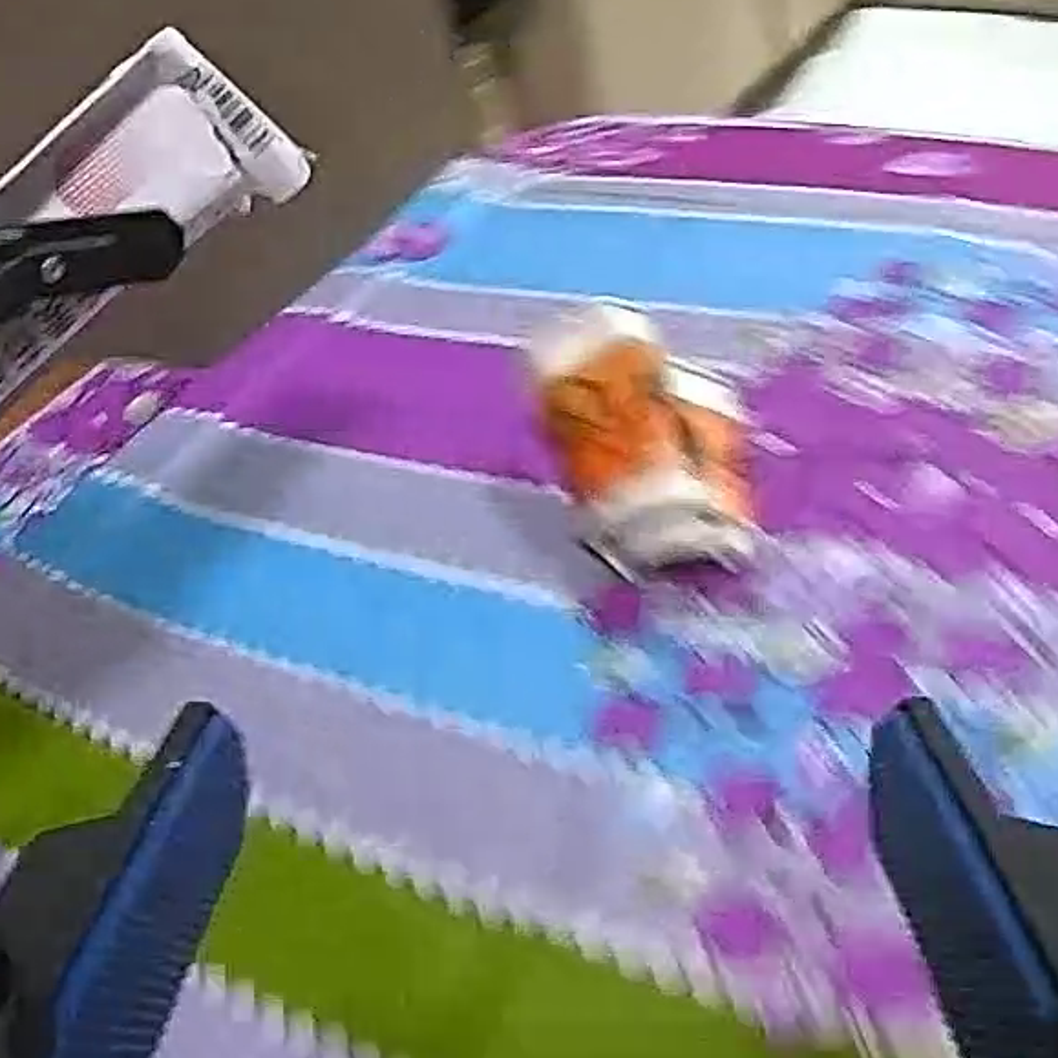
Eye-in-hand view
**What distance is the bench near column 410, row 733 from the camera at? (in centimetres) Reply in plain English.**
Somewhere near 28.2cm.

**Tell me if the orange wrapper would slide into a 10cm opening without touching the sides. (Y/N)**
Y

